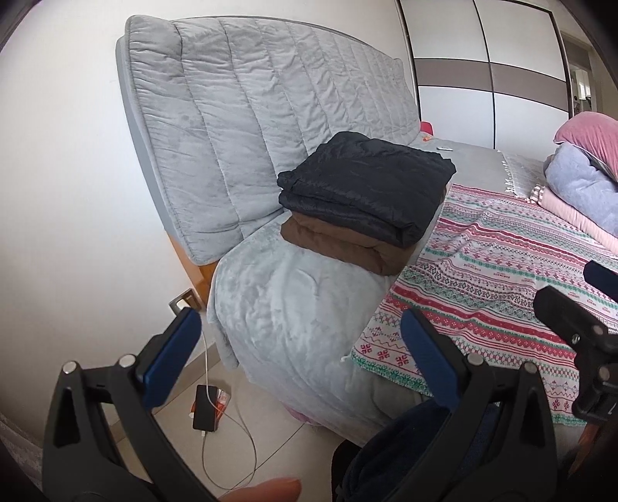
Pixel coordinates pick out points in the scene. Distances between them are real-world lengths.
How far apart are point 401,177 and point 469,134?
2.007 metres

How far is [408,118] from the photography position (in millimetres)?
1166

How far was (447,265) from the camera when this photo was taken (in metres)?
0.353

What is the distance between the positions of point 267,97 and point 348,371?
21.62 inches

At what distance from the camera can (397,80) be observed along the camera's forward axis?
1084 millimetres

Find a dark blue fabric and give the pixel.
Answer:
[394, 452]

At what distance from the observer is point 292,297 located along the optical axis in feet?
1.305

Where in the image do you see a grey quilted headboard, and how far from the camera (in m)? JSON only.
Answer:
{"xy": [251, 116], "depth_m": 0.433}

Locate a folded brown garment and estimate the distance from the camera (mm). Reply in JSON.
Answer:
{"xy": [340, 247], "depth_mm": 421}

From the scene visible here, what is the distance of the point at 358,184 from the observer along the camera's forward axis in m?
0.390

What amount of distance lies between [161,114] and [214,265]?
0.323m

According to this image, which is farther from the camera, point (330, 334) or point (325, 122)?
point (325, 122)

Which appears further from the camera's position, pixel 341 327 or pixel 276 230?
pixel 276 230

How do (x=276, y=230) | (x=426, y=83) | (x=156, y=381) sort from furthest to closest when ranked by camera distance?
(x=426, y=83), (x=276, y=230), (x=156, y=381)

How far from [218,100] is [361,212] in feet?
1.108

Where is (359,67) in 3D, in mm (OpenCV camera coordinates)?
(250, -760, 766)

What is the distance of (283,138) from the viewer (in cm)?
50.6

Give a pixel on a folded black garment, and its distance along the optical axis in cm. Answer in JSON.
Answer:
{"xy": [367, 185], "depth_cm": 38.6}

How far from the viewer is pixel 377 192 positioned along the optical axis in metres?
0.377

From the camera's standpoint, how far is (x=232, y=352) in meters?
0.467

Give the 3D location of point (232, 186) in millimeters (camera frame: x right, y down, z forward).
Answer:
(-131, -120, 436)

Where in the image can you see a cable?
(203, 441)
